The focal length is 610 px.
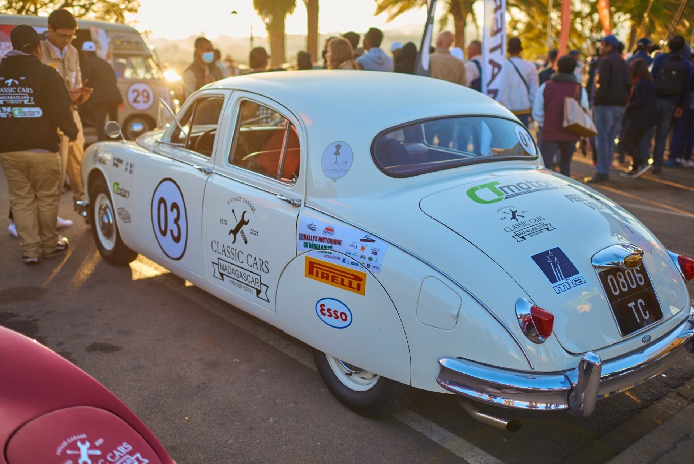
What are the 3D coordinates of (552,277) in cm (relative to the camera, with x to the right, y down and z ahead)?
(94, 21, 281)

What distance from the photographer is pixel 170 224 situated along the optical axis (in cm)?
443

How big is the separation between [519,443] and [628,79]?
7806 millimetres

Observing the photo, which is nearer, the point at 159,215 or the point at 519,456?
the point at 519,456

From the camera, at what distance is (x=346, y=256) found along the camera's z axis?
3.07m

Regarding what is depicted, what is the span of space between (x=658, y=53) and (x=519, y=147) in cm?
884

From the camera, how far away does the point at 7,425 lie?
1.71 meters

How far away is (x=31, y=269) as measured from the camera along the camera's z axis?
561cm

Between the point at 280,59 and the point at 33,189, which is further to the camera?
the point at 280,59

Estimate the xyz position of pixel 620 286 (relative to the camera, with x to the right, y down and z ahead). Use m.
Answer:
(1.32, 0.26, 2.97)

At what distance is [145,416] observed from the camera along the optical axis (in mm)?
3316

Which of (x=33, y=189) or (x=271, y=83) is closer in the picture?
(x=271, y=83)

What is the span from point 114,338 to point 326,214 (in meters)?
1.98

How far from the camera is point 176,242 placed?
4.39m

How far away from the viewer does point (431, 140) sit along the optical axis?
419 cm

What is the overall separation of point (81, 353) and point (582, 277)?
3.11 m

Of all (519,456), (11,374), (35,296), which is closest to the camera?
(11,374)

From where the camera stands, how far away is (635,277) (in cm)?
306

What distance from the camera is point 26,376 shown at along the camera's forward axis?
1.88 metres

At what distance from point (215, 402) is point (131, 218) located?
206 centimetres

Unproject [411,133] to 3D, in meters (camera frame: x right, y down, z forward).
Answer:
(0.43, -0.65, 4.09)

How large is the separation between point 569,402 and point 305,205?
1657 mm

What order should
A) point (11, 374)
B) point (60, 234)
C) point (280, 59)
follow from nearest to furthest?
point (11, 374), point (60, 234), point (280, 59)
